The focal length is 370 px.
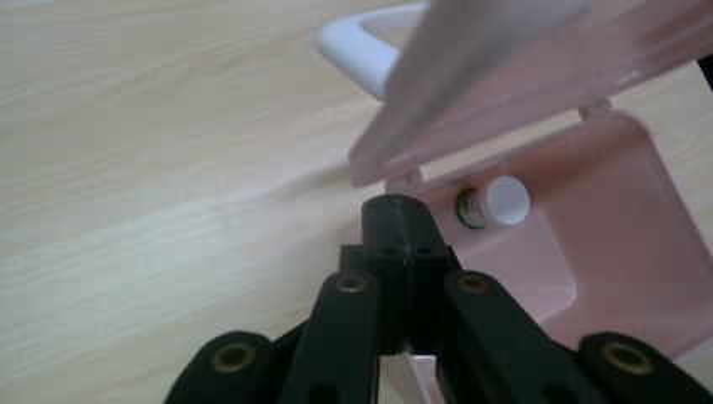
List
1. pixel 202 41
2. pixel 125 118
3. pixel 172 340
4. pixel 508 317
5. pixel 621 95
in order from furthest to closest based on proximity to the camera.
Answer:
pixel 621 95 > pixel 202 41 > pixel 125 118 > pixel 172 340 > pixel 508 317

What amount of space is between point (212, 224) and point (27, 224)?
133mm

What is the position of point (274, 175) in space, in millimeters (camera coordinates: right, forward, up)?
(-72, 319, 23)

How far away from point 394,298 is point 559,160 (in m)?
0.296

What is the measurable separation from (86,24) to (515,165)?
406 mm

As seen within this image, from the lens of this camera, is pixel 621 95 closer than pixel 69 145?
No

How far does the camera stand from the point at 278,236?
311mm

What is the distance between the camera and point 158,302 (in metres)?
0.283

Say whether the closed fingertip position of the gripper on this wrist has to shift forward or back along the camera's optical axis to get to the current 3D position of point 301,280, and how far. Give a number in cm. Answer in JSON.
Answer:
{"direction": "forward", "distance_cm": 19.5}

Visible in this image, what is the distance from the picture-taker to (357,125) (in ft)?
1.124

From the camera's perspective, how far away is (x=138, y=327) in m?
0.278

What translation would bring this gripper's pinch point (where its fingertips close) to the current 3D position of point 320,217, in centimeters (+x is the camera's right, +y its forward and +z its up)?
(-4.1, 20.7, -0.6)

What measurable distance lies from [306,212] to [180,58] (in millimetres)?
177

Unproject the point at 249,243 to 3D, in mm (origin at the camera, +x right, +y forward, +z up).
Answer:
(-89, 305, -34)

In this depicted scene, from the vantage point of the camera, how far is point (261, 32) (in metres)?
0.340

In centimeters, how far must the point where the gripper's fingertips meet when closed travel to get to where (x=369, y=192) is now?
22.1

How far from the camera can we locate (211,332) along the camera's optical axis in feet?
0.942

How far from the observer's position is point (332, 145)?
0.334 metres

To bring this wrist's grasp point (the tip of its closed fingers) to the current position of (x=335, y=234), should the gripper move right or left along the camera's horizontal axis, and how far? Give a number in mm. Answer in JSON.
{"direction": "left", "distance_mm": 28}

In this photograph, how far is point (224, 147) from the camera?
0.315 m

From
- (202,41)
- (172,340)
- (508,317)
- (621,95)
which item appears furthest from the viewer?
(621,95)

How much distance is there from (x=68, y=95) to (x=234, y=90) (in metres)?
0.131

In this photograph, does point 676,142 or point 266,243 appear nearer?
point 266,243

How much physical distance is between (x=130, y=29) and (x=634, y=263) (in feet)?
1.540

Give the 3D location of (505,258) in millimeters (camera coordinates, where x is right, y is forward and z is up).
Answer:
(141, 346, -53)

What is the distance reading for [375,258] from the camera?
0.080 metres

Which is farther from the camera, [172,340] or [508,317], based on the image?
[172,340]
